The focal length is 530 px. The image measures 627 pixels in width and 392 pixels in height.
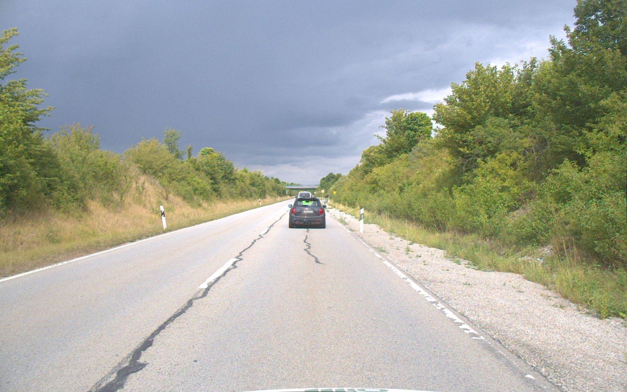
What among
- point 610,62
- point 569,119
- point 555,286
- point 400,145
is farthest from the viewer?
point 400,145

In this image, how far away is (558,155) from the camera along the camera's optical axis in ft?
61.5

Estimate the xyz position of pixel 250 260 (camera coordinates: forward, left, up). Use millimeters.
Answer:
(12477, 1614, -1533)

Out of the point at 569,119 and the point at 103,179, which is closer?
the point at 569,119

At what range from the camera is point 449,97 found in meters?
26.4

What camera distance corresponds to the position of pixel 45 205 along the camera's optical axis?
21.2 metres

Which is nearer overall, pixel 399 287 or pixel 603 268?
pixel 399 287

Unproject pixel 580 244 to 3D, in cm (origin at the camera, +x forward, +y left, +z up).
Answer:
(1196, -593, -111)

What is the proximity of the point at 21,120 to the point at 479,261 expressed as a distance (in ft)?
56.4

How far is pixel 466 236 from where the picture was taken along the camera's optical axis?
18.2m

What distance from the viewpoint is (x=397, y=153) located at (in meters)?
58.5

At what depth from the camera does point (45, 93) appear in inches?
828

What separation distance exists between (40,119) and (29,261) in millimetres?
10271

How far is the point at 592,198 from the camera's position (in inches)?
477

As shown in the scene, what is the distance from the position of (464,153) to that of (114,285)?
19.9 metres

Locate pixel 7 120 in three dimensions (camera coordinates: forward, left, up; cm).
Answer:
(1783, 1051, 235)

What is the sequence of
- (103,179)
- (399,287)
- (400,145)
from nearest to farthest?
(399,287) → (103,179) → (400,145)

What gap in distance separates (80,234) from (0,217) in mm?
3593

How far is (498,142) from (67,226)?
17.8 meters

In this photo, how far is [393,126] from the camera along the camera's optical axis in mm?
59341

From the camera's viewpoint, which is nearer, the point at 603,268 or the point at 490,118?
the point at 603,268

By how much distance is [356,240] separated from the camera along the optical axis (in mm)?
18050

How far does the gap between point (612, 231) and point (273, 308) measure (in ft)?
22.9
